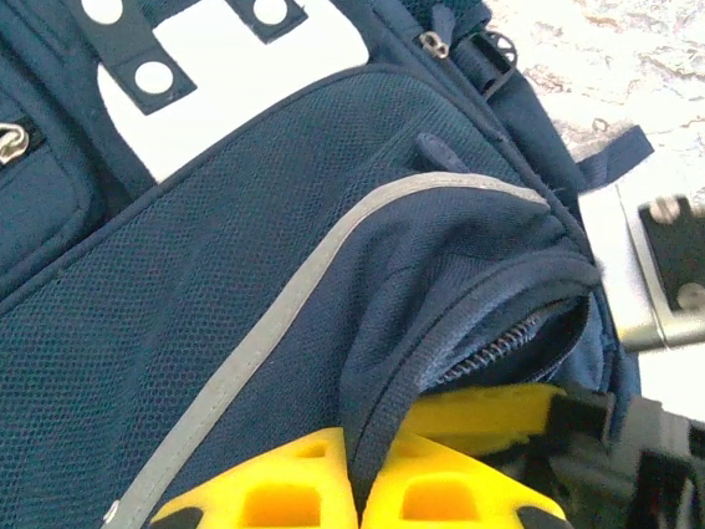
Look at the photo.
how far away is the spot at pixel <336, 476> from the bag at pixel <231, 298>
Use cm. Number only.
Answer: 11.3
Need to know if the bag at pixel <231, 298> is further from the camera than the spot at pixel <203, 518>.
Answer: yes
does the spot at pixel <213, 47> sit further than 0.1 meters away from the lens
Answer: yes
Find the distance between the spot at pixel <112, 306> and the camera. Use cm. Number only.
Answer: 17.0
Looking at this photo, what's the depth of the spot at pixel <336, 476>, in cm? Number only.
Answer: 7.0
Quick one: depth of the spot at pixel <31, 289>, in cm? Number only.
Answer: 16.7
